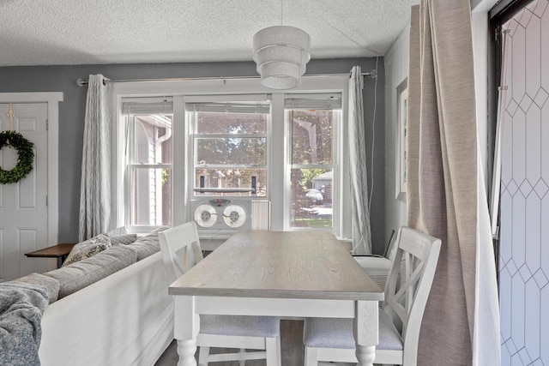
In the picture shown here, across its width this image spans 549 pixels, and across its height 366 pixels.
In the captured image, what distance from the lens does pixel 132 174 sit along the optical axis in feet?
11.5

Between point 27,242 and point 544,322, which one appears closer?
point 544,322

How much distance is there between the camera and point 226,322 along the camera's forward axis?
1479mm

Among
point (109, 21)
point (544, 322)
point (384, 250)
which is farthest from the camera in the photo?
point (384, 250)

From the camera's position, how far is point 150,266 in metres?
1.87

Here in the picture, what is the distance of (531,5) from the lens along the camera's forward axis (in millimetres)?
1371

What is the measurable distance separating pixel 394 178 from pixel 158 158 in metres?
2.39

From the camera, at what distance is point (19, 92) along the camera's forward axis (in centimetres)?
341

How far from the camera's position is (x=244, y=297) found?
3.85ft

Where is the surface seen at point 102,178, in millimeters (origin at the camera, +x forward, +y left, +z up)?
(3168, 1673, 42)

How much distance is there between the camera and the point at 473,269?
134cm

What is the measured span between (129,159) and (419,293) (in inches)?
124

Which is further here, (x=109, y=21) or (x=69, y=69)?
(x=69, y=69)

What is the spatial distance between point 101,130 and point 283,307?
2.81 meters

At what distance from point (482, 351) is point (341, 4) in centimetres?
217

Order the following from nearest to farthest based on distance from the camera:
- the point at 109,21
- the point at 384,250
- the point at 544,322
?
the point at 544,322 → the point at 109,21 → the point at 384,250

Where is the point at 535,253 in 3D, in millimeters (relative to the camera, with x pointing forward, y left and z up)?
(1349, -1081, -291)

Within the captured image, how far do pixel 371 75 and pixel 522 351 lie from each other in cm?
242

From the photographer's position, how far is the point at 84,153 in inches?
126

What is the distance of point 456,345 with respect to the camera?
1451mm

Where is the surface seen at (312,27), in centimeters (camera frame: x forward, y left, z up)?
(257, -30, 123)

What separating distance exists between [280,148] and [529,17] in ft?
6.94
